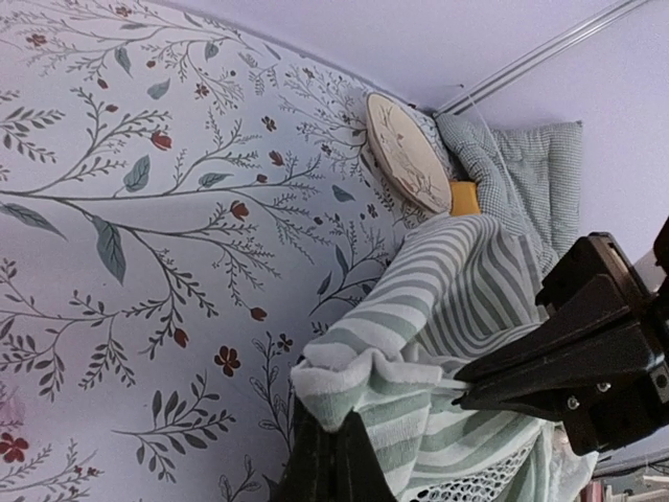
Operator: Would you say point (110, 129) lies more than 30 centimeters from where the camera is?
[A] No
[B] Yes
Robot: A
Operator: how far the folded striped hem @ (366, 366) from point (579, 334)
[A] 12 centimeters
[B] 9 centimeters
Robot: B
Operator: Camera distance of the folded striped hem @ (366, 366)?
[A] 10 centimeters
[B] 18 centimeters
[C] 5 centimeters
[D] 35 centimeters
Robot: A
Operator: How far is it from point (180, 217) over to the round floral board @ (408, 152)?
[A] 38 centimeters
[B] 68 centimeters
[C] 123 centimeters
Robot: A
